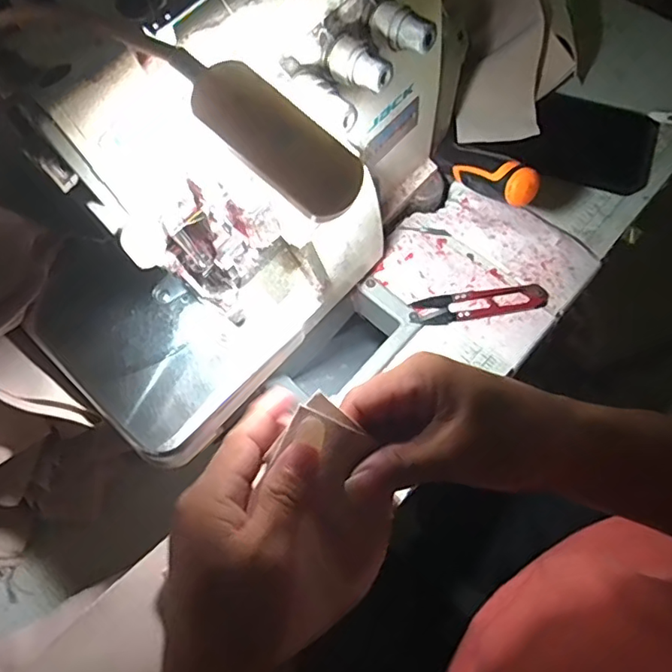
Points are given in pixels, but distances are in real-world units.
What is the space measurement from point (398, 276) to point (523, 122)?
0.182 metres

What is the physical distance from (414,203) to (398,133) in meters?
0.082

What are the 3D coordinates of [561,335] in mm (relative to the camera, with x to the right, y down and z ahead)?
(456, -1, 1118)

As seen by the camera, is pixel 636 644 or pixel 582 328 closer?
pixel 636 644

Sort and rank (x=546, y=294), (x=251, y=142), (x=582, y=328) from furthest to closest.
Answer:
(x=582, y=328), (x=546, y=294), (x=251, y=142)

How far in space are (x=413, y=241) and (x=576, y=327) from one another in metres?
0.787

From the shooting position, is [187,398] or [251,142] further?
[187,398]

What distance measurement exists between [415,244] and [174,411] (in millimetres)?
243

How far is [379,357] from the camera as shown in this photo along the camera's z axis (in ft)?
1.406

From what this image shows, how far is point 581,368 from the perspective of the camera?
1107 mm

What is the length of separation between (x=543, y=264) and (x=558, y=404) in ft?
0.697

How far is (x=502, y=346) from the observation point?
425 mm

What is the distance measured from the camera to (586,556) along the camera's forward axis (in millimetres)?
394

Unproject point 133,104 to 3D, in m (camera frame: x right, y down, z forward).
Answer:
(-0.087, -0.099, 0.237)

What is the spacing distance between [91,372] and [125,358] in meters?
0.021

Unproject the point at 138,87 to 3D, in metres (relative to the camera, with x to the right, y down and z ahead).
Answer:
(-0.084, -0.106, 0.236)

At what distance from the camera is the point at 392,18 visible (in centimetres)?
28.7

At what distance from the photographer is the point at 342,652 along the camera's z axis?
0.497 metres

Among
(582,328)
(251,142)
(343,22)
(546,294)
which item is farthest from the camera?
(582,328)

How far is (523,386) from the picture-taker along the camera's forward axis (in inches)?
10.09

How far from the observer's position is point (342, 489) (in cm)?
24.1

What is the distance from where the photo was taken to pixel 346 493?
241 mm

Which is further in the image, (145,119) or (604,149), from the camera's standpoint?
(604,149)
